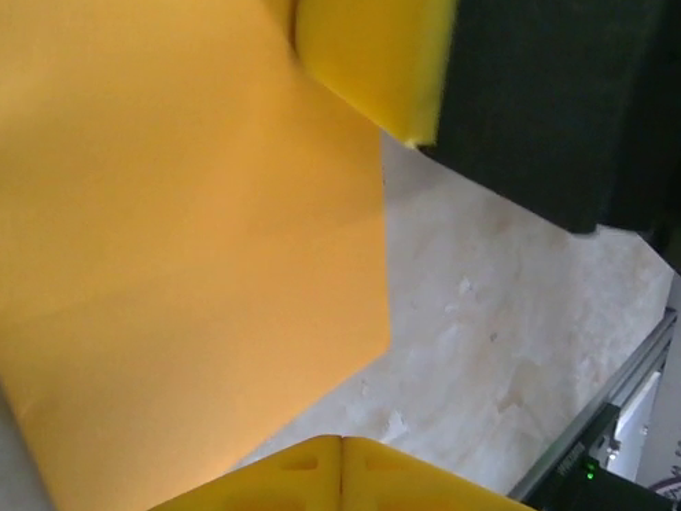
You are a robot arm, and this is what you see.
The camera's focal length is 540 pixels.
From this vantage point, how far off is the surface at 187,274 in m? Reply in plain English.
It's 0.11 m away.
In this picture, how far from the camera is the surface at 15,2 in m? Reply in plain English.
Roughly 0.08 m.
Measured from the camera, is the surface at 305,191 farther than the surface at 607,139?
yes
I'd like the distance from the camera to the surface at 574,121. (Unit: m) Reply in plain English.
Somewhere near 0.09 m.
How far does the surface at 54,502 lie from the point of view of this shot in m? Reply in plain English.
The camera is 0.10 m from the surface at 54,502.
